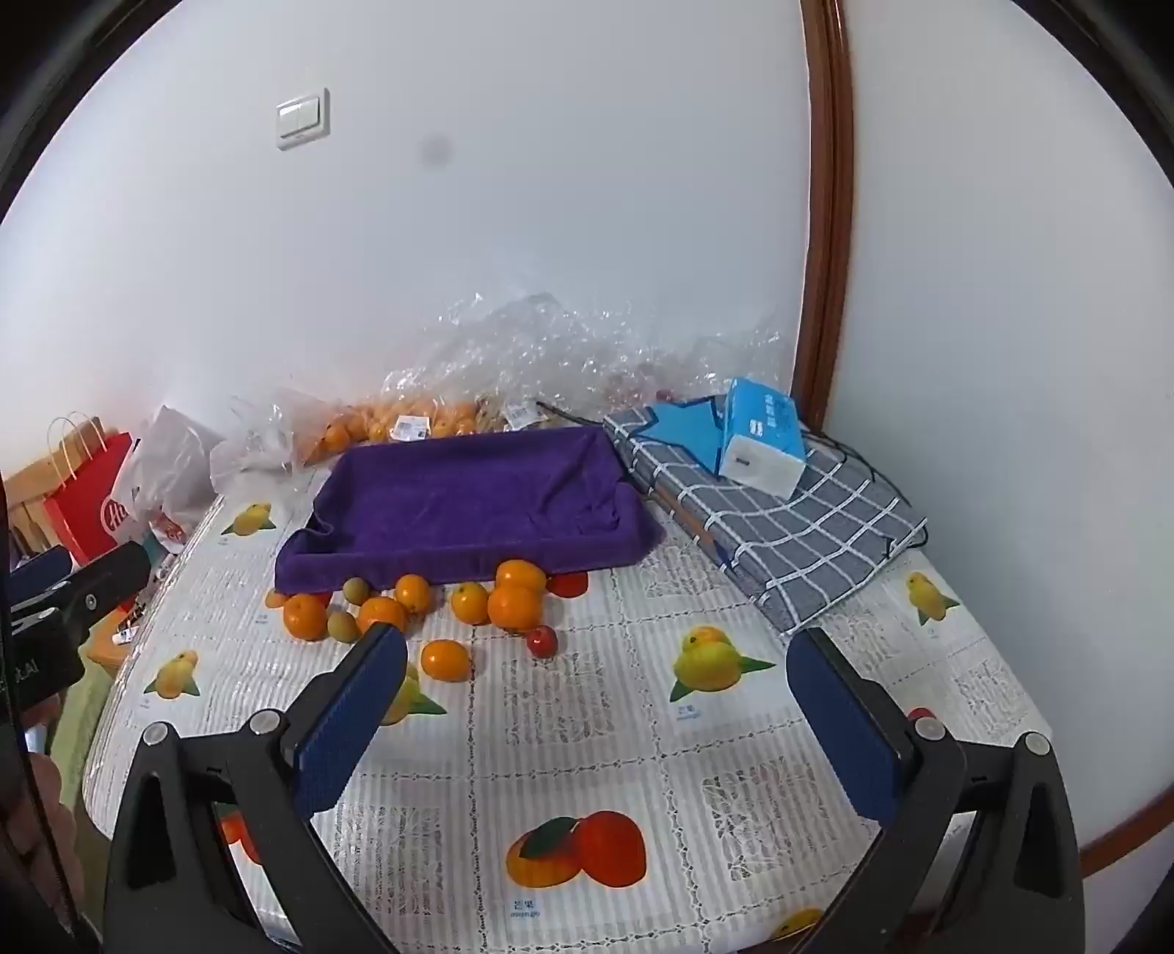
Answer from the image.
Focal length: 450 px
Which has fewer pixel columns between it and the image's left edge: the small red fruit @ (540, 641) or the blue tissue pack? the small red fruit
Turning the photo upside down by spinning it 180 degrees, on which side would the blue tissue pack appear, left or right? left
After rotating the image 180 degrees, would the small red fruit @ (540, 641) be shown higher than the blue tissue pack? yes
